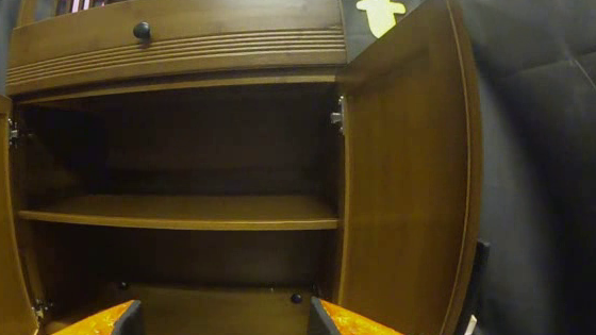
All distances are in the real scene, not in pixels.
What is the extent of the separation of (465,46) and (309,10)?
32.6 centimetres

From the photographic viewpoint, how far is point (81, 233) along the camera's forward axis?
62.3 cm

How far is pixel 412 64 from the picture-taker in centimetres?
23.4

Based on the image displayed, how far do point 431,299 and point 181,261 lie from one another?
0.72 meters

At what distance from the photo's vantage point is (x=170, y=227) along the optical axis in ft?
1.43

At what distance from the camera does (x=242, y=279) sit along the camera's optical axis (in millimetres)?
821

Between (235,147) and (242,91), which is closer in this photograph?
(242,91)

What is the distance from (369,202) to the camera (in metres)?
0.36

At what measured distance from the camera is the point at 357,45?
1211 mm

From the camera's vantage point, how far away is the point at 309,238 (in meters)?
0.82

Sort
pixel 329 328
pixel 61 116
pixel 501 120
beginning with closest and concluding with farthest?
pixel 329 328, pixel 61 116, pixel 501 120

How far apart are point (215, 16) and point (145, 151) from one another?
1.480 feet

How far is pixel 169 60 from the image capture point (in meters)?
0.42

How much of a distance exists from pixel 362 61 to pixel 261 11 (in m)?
0.19

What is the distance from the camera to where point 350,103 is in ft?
1.36

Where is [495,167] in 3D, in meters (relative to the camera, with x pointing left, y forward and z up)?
(-0.611, 0.928, -0.003)

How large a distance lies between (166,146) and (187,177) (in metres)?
0.10

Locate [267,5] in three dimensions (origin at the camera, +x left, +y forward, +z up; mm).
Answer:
(33, 432, 257)

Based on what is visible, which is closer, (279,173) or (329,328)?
(329,328)

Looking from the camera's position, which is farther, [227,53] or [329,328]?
[227,53]

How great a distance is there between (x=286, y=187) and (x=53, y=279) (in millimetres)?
552

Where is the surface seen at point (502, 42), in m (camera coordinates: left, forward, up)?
(-0.627, 0.817, 0.400)

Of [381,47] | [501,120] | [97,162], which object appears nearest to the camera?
[381,47]
